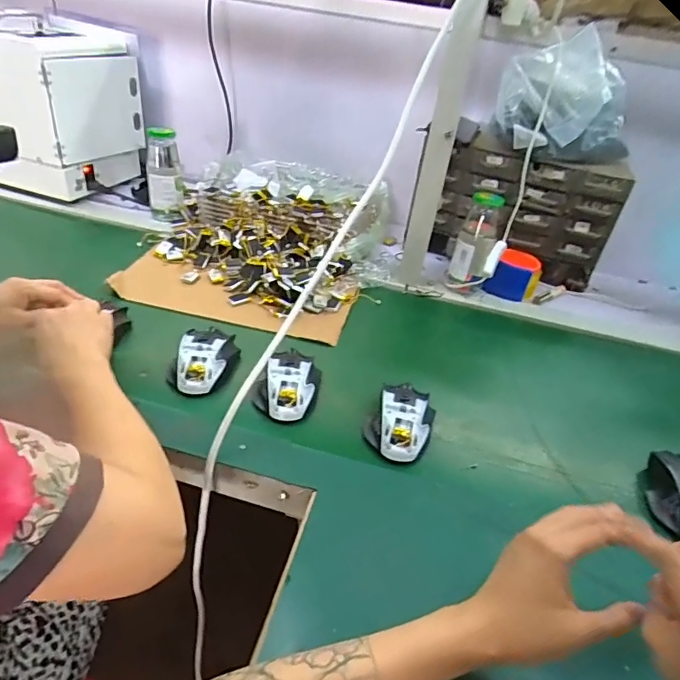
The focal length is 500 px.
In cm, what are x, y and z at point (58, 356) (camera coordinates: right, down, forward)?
(-28.9, 1.7, 51.0)

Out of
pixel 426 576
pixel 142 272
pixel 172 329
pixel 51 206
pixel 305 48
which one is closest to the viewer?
pixel 426 576

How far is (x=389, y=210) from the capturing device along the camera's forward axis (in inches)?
41.88

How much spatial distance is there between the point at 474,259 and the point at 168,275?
20.51 inches

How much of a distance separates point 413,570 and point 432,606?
1.47 inches

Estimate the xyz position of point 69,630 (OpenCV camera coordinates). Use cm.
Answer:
(-28.5, 30.7, 52.4)

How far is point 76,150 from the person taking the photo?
946mm

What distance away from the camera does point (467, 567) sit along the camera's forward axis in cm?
48.5

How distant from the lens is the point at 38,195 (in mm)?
970

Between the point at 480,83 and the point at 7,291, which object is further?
the point at 480,83

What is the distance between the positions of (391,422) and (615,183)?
63.9 cm

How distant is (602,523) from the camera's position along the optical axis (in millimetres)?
352

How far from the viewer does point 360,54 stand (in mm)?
1027

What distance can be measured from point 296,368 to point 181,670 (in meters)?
0.420

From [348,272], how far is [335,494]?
1.419 feet

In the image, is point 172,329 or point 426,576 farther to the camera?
point 172,329

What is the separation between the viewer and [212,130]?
3.599ft

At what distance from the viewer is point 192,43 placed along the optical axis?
3.254 ft

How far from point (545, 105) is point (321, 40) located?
51.1 cm

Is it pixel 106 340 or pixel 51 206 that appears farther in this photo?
pixel 51 206

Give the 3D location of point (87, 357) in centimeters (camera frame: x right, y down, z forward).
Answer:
(-26.3, 1.9, 51.8)

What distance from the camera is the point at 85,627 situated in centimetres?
54.6

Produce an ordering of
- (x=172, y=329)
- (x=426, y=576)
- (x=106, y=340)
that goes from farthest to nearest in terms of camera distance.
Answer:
(x=172, y=329)
(x=106, y=340)
(x=426, y=576)
